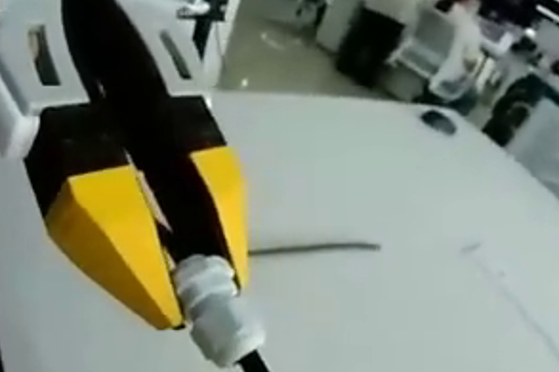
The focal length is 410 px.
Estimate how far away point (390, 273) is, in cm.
44.9
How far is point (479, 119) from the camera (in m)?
3.168
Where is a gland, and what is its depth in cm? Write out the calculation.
Pixel: (214, 302)
Edge pixels: (188, 257), (240, 357)
Span in the image = √((240 − 188)² + (357 − 257)²) = 113 px
Real span ≈ 3.3 cm
Distance = focal length × real span / span in the image = 410 × 3.3 / 113 = 12.0 cm
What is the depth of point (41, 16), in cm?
10.4
